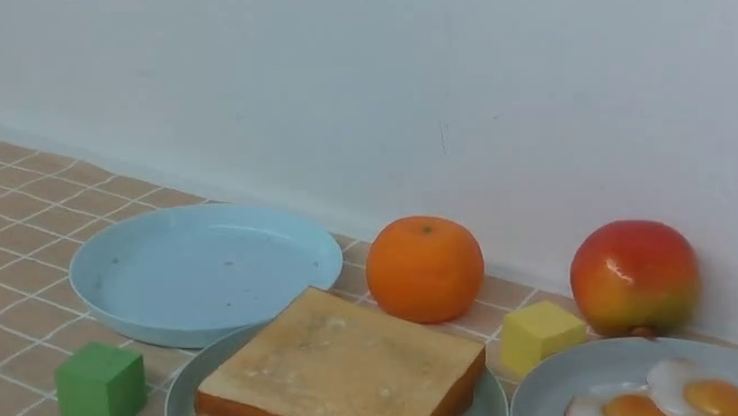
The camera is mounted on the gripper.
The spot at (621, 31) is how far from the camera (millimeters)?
624mm

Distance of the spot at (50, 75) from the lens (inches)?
35.5in

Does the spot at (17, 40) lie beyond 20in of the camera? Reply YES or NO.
YES

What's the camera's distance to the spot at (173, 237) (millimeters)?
753mm

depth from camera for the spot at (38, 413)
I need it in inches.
22.0in

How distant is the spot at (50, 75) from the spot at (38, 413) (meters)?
0.428m

